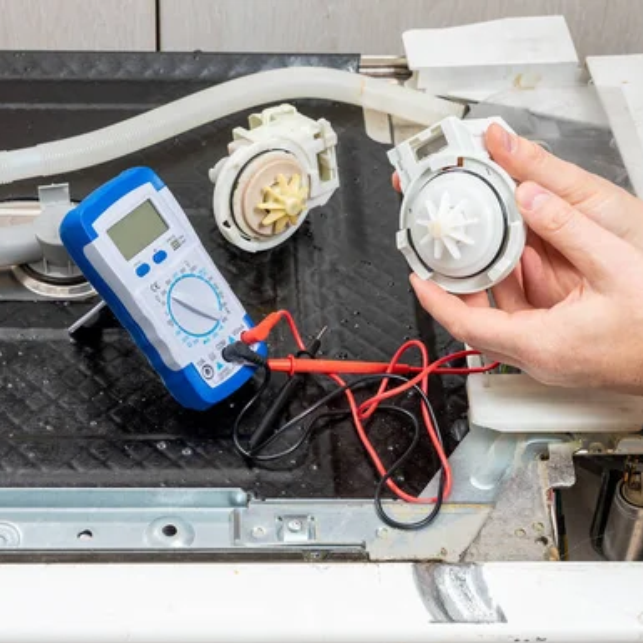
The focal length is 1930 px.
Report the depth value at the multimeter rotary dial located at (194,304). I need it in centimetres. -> 110.6cm
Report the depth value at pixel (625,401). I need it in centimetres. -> 110.2cm
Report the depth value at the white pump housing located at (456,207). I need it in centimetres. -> 104.6cm
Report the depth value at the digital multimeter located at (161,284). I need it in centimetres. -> 109.3cm
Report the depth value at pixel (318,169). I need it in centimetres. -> 121.5cm
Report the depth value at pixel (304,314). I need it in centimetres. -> 118.9cm
